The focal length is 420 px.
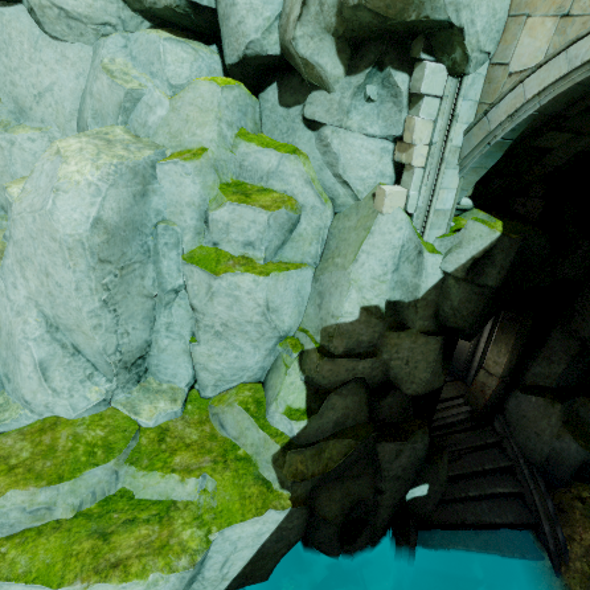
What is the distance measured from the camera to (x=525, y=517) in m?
10.9

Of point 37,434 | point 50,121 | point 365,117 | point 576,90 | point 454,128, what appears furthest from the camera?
point 50,121

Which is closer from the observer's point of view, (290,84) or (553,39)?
(553,39)

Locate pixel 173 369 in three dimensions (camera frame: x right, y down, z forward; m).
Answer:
(-2.61, 1.62, 9.79)

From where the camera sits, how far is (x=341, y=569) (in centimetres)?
1042

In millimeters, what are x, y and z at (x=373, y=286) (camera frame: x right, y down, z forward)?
(1609, -189, 8341)

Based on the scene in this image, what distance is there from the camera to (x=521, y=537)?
10735mm

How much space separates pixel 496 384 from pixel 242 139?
9475 mm

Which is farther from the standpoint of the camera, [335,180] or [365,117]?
[335,180]

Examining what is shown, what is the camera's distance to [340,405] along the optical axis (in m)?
8.75

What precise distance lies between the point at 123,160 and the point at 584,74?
294 inches

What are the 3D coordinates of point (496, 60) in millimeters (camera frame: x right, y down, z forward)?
(3387, -3939, 6604)

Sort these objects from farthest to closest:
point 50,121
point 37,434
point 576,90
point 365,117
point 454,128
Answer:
point 50,121 → point 37,434 → point 365,117 → point 454,128 → point 576,90

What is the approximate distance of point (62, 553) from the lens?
7.46 m

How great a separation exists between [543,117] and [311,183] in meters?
4.37

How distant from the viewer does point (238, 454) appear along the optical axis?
9.01 metres

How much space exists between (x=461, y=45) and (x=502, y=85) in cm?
99

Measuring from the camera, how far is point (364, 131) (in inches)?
310

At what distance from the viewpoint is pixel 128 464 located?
8526mm

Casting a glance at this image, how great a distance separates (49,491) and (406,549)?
310 inches

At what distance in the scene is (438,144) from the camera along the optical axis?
7.33 metres

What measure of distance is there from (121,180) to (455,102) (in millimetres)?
6007

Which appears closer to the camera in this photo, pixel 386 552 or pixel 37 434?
pixel 37 434
